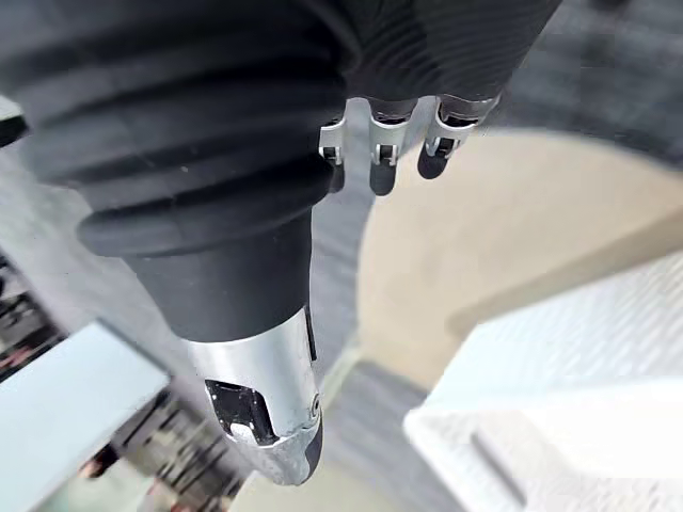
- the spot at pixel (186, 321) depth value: 6.6 cm.
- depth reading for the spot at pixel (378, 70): 7.3 cm.
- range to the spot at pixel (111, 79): 4.0 cm.
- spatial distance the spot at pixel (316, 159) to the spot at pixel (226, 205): 2.1 cm.
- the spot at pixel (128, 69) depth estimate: 4.0 cm.
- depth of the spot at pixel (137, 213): 5.2 cm.
